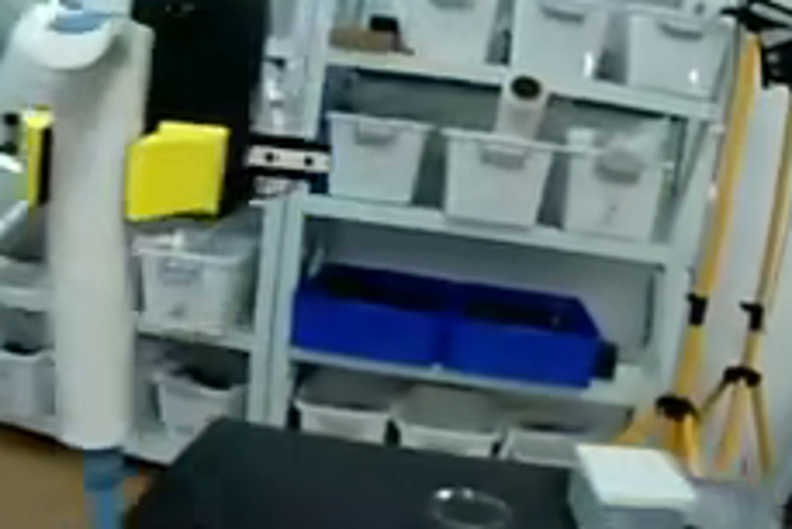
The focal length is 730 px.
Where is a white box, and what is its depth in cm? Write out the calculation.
Location: (496, 174)
Edges: (447, 172), (543, 187)
Size in pixels = √((543 - 447)² + (187 - 172)²) = 97 px
Actual size ≈ 25.2 cm
Depth = focal length × actual size / size in pixels = 730 × 25.2 / 97 = 189.6 cm
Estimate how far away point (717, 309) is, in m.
2.511
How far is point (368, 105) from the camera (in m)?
2.343
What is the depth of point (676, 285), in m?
2.442
